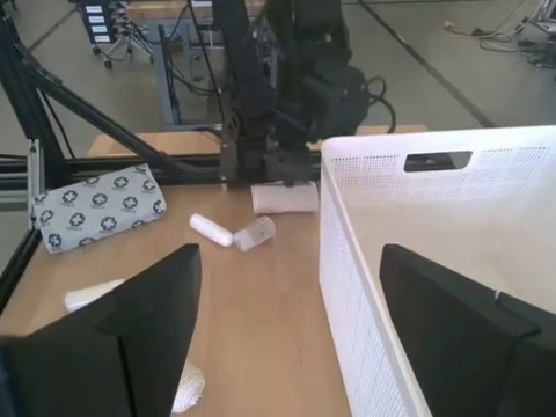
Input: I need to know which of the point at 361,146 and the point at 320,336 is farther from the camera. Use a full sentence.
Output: Between the point at 361,146 and the point at 320,336, the more distant from the lens is the point at 320,336.
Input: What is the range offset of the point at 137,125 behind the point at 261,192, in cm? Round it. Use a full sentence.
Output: The point at 137,125 is farther from the camera than the point at 261,192 by 175 centimetres.
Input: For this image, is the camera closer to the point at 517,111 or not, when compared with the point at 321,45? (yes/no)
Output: No.
